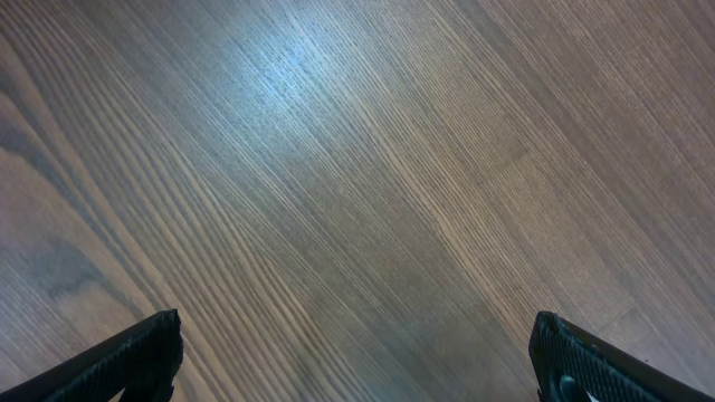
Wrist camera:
Tell me how far into the scene point x=562, y=293 sits, measured from the camera.
=> 30.1 centimeters.
What distance is point x=410, y=252 from the camera at?
=> 29.2 centimeters.
distance from camera to point x=113, y=42?
=> 27.4 centimeters.
